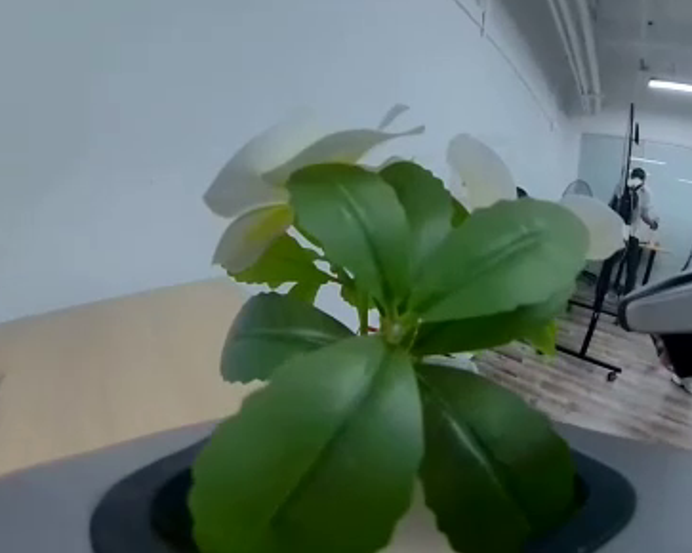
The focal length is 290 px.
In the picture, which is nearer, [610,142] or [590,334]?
[590,334]

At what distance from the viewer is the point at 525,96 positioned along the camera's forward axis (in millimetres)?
2109

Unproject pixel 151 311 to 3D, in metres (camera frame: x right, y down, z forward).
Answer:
(-0.387, 0.069, 0.516)

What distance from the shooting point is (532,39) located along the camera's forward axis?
6.444 ft

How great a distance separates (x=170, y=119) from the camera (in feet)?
1.922

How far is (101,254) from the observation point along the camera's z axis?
22.00 inches

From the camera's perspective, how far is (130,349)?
388 millimetres

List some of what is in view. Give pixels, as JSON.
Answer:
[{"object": "leaves", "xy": [384, 370]}]

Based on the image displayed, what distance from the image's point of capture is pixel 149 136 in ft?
1.858

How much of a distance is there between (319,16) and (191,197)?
27.86 inches

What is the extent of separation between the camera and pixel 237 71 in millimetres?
653

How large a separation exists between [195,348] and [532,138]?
10.997 feet

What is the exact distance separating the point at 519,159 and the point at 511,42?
1.011 m

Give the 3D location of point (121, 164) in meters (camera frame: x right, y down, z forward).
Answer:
(-0.509, -0.251, 0.541)

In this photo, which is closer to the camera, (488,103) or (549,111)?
(488,103)

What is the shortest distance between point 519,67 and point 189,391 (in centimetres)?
299.5

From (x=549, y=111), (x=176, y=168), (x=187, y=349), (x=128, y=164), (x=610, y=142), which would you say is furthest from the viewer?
(x=610, y=142)

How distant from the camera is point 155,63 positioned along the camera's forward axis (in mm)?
518
